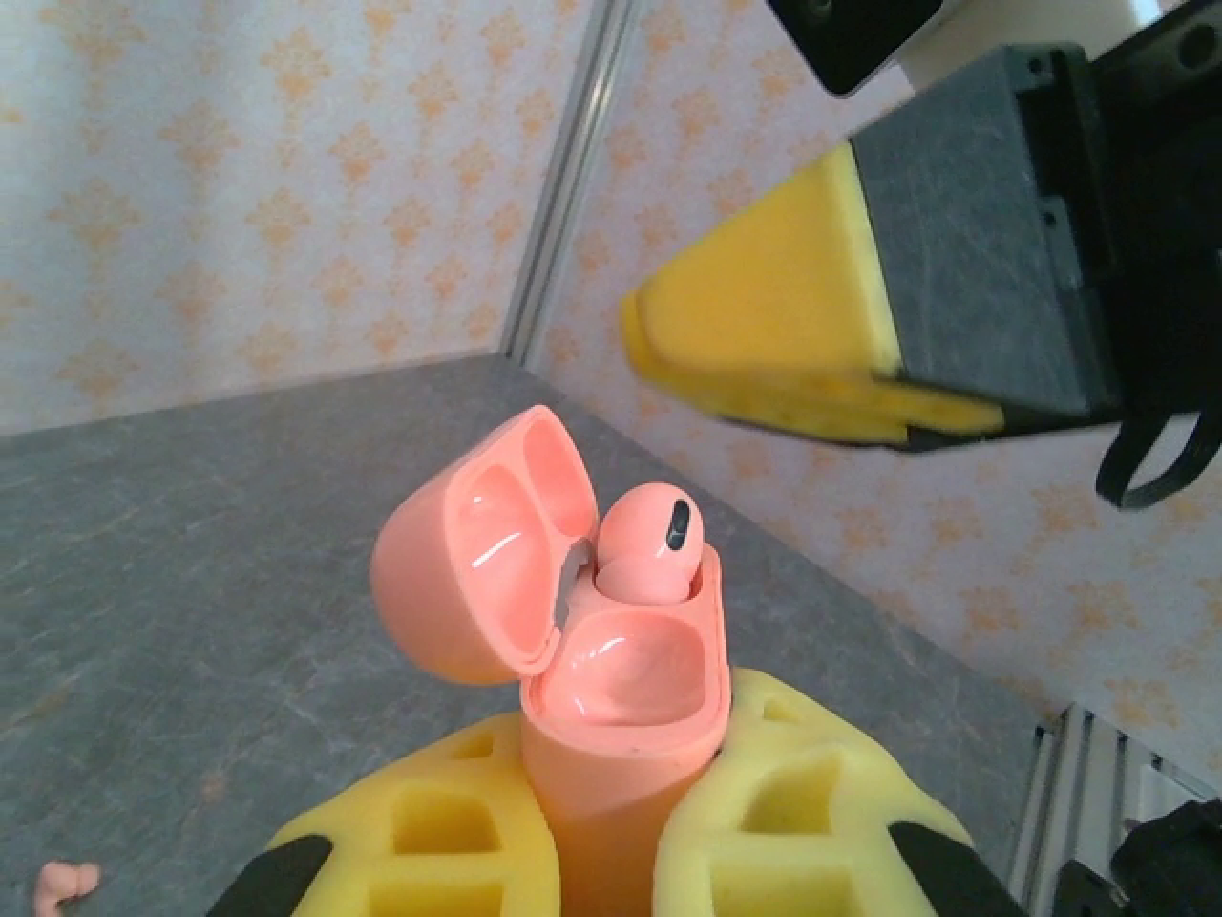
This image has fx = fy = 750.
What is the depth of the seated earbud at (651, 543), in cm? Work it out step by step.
True size ~ 1.5 cm
Edge pixels: (596, 541), (703, 546)
Size in the image = sqrt((703 - 596)**2 + (546 - 541)**2) = 107 px
Depth = focal length * true size / size in the image = 750 * 1.5 / 107 = 10.5 cm
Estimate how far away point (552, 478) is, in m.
0.111
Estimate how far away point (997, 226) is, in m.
0.111
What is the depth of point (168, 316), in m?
0.613
